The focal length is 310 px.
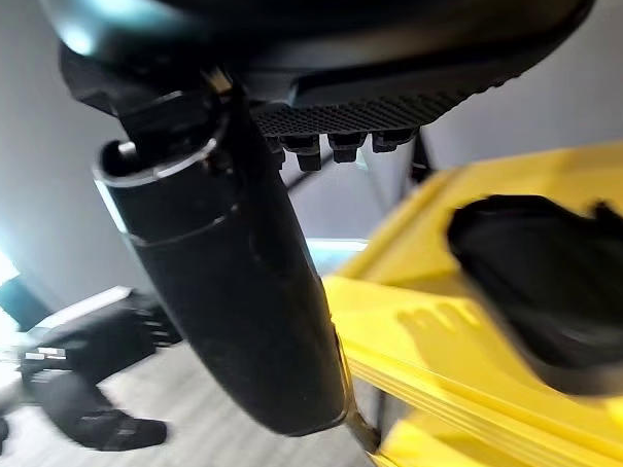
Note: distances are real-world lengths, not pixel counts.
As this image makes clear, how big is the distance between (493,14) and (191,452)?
1305 millimetres

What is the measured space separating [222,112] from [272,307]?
0.037m

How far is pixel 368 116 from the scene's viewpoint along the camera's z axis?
0.073 metres

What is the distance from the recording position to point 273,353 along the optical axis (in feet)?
0.222

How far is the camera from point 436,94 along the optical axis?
0.060 m

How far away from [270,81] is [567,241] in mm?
358

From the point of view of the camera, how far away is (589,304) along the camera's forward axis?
0.792 ft

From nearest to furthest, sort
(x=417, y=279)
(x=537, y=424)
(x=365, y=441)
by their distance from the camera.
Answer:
(x=537, y=424), (x=417, y=279), (x=365, y=441)

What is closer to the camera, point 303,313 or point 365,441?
point 303,313

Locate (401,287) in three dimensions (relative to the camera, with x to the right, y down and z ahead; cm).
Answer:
(10.9, 6.6, 37.5)

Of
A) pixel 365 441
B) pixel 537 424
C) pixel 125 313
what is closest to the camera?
pixel 537 424

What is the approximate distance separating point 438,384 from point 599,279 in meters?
0.161

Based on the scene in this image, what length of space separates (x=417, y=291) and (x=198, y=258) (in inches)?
13.22

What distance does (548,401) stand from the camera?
0.207m

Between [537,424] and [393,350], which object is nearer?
[537,424]

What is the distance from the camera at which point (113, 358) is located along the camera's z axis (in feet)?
0.865

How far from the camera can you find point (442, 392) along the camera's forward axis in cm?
25.0

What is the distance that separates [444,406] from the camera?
0.243 meters

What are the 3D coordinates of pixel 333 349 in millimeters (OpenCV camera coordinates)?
(5, 30, 78)

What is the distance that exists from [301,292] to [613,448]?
9.32 inches

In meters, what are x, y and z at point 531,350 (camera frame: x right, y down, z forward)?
(0.168, 0.089, 0.232)

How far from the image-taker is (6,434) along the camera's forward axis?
24.0 cm

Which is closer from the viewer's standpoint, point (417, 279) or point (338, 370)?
point (338, 370)
